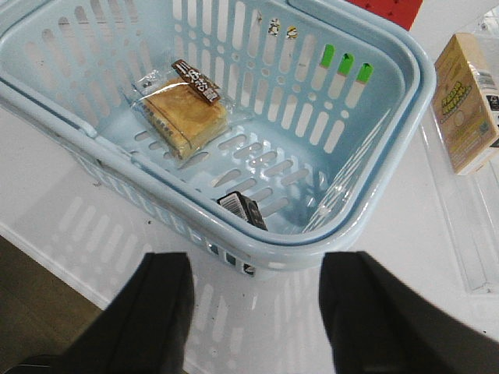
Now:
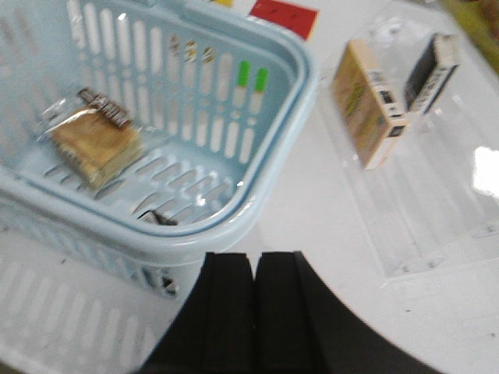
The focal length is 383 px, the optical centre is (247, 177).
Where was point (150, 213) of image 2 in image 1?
[235, 194]
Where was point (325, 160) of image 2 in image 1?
[413, 158]
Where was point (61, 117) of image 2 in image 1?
[155, 86]
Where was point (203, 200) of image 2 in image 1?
[282, 183]
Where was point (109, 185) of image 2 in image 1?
[194, 155]
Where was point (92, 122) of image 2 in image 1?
[183, 94]
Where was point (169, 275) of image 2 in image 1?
[251, 264]
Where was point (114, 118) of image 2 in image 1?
[204, 93]
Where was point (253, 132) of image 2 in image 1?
[344, 124]
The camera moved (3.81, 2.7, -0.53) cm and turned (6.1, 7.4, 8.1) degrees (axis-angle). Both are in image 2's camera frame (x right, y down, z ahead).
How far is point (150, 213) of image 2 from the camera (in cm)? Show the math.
In image 1: (235, 194)
Lens distortion: small
Without the rotation = (235, 194) rotated by (-6.1, -7.4, -8.1) degrees = (190, 241)
Disparity in x = 190 - 150 = 40 px
Pixels from centre = 190 - 247 = -57 px
Depth = (focal length × move right - pixels from centre × move ahead) / disparity = (383 × 3.81 - (-57) × (-0.53)) / 40 = (1459.23 - 30.21) / 40 = 1429.02 / 40 = 35.7 cm
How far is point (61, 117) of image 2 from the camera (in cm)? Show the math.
In image 1: (155, 86)
Lens distortion: small
Without the rotation = (155, 86) rotated by (-6.1, -7.4, -8.1) degrees = (93, 143)
Disparity in x = 93 - 61 = 32 px
Pixels from centre = 93 - 247 = -154 px
Depth = (focal length × move right - pixels from centre × move ahead) / disparity = (383 × 3.81 - (-154) × (-0.53)) / 32 = (1459.23 - 81.62) / 32 = 1377.61 / 32 = 43.1 cm
